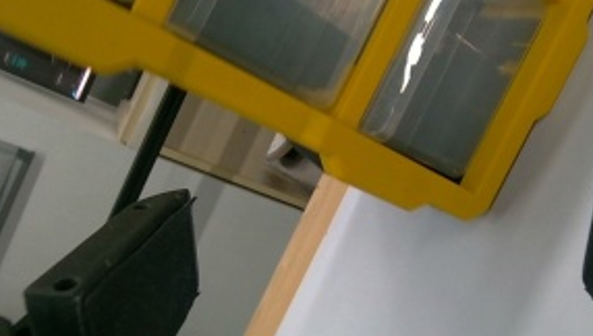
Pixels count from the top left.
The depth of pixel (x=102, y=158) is 116.0 cm.
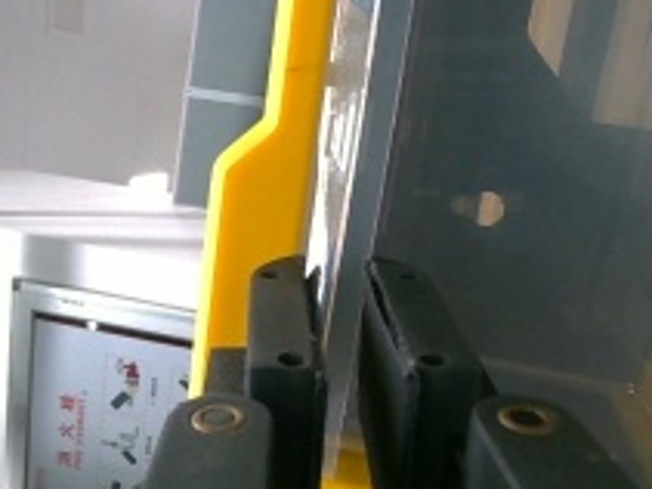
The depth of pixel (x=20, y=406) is 135.6 cm.
